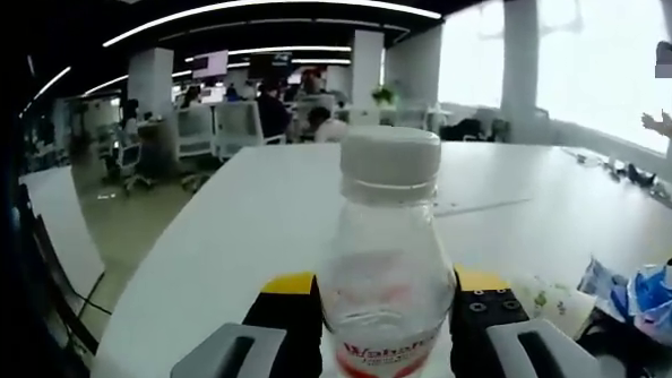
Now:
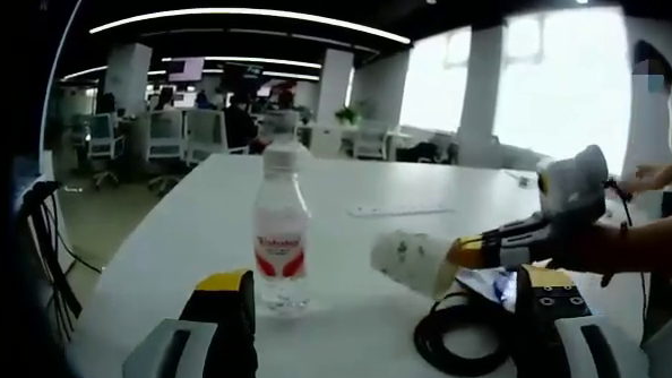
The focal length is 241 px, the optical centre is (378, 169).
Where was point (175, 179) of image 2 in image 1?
[208, 175]
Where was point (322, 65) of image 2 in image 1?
[352, 47]
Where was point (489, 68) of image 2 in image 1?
[526, 39]
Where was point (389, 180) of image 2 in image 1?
[453, 163]
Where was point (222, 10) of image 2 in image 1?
[240, 3]
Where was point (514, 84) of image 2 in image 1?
[554, 54]
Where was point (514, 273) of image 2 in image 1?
[623, 278]
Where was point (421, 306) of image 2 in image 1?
hidden
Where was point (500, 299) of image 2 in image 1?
[628, 316]
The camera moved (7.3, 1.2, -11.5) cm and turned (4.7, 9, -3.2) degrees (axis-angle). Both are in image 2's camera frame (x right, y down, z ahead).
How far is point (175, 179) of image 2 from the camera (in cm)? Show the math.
Match in image 1: (208, 175)
Lens distortion: too large to triangulate
Depth ≈ 200.3 cm
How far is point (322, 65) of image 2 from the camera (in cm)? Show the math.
Match in image 1: (352, 47)
Lens distortion: too large to triangulate
Depth ≈ 533.2 cm
